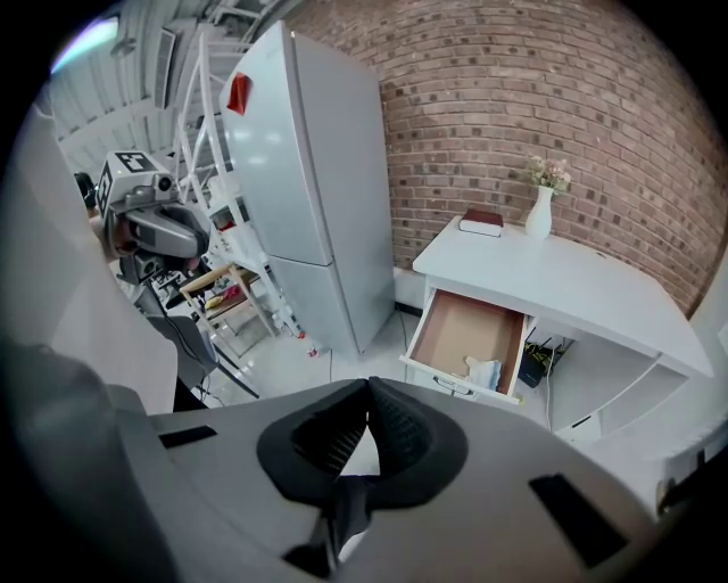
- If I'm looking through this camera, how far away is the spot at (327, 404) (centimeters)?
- 7.3cm.
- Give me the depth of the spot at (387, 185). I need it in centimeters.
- 82.7cm.
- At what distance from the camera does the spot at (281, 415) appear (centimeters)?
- 6.3cm.
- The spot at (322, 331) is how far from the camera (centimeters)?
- 103.8cm.
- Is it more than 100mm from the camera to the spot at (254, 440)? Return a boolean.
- False
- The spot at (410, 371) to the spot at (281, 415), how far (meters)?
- 1.038m.
